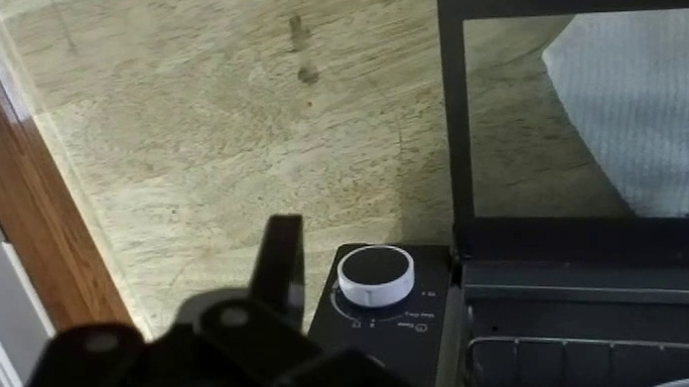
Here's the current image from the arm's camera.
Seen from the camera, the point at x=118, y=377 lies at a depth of 0.10m.
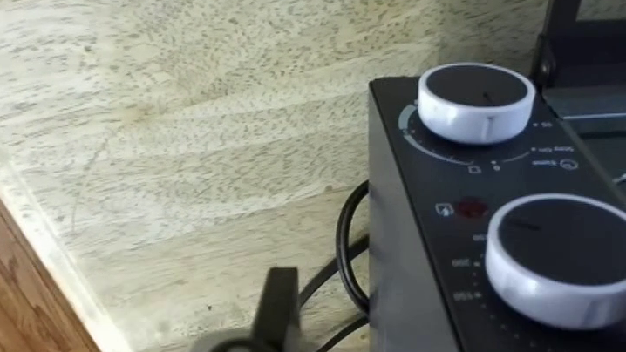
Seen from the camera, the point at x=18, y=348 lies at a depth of 1.43m.
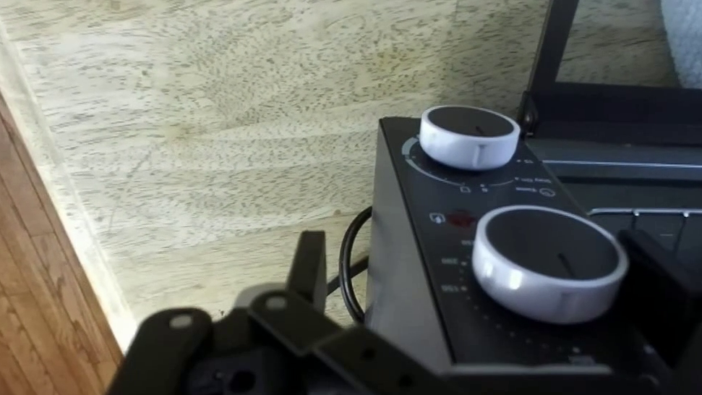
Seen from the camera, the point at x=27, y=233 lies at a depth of 1.23m.
